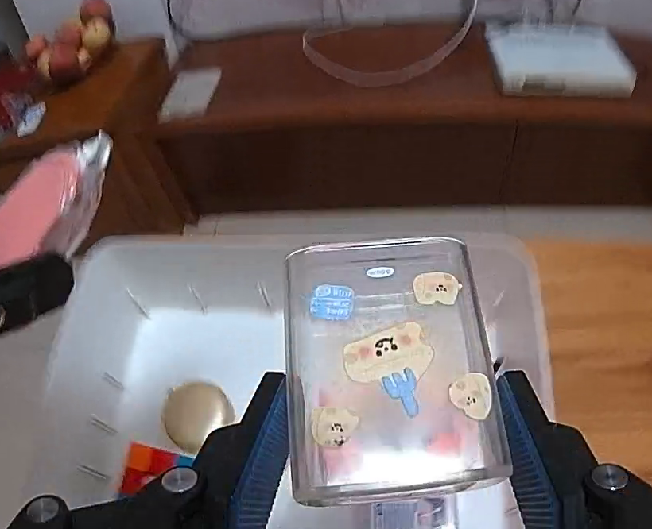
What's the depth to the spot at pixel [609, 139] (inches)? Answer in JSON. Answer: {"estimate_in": 36.7}
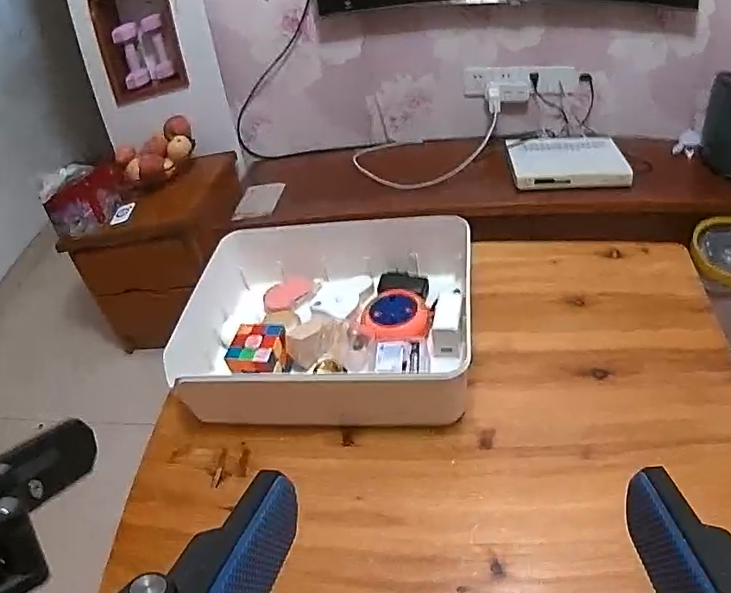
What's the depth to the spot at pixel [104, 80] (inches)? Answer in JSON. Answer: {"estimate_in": 56.7}
